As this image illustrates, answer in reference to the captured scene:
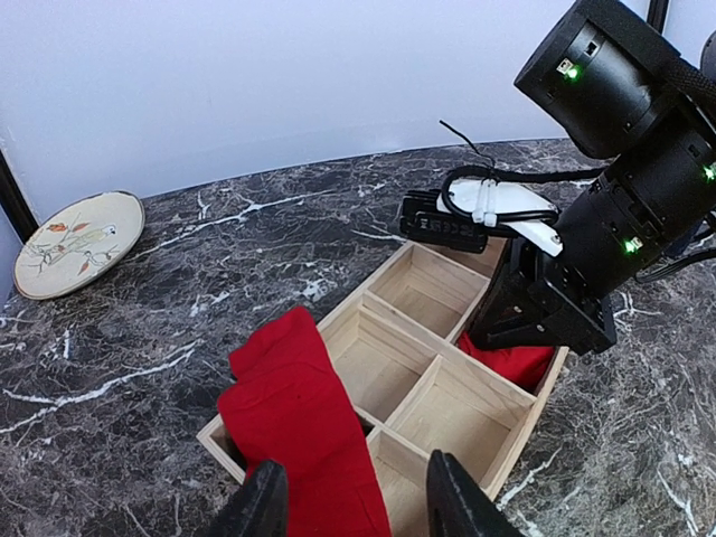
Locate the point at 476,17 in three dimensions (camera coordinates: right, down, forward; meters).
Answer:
(0.190, -0.378, 0.467)

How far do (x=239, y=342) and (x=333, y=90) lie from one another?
37.2 cm

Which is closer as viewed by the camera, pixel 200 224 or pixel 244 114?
pixel 200 224

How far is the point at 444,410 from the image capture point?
26.8cm

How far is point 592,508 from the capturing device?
20.1 cm

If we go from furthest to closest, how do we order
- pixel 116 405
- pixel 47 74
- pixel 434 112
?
pixel 434 112
pixel 47 74
pixel 116 405

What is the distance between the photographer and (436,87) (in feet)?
1.755

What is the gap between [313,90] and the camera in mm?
493

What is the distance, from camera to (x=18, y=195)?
0.438 metres

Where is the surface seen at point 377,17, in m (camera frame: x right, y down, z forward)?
(0.039, -0.342, 0.442)

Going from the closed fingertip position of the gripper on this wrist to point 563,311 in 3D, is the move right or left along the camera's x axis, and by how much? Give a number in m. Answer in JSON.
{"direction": "right", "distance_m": 0.107}

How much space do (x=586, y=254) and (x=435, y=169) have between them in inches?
14.68

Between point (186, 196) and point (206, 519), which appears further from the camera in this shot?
point (186, 196)

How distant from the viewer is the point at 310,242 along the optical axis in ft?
1.364

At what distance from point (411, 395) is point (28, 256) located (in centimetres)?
49.7

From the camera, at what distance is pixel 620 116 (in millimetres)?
131

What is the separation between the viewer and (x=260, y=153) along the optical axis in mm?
536

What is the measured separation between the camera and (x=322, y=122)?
1.741 ft

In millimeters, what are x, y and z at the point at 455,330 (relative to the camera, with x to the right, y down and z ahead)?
(76, 43, 263)

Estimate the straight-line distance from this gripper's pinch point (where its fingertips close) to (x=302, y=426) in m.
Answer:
0.131

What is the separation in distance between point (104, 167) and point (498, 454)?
591 mm

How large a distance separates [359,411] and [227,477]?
112mm

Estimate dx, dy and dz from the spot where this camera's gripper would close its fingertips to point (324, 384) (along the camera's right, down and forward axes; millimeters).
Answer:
(-16, 17, 134)

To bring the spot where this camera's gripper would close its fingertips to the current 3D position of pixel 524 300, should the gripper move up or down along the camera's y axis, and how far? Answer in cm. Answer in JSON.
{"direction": "up", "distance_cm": 3.5}

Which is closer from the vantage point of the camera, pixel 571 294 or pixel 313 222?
pixel 571 294

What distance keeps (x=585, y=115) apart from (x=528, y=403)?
173mm

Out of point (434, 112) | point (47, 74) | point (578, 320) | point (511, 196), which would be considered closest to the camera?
point (578, 320)
